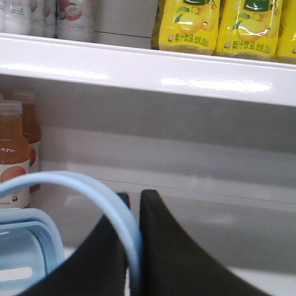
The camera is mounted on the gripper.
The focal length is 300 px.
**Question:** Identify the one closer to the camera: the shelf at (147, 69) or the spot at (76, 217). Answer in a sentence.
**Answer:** The closer one is the shelf at (147, 69).

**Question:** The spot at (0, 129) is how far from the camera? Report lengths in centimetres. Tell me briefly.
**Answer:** Maybe 48.0 cm.

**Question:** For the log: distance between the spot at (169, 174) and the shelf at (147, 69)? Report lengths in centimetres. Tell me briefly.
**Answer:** Straight line: 43.9 cm.

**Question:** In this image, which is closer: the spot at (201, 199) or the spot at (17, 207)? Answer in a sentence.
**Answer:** That would be the spot at (17, 207).

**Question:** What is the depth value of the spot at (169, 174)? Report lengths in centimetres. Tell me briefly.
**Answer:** About 66.5 cm from the camera.

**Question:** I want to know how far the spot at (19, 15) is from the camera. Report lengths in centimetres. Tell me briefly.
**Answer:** 31.5 cm or so.

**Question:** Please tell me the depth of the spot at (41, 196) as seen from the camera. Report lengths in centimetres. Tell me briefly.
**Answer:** Depth: 58.5 cm.

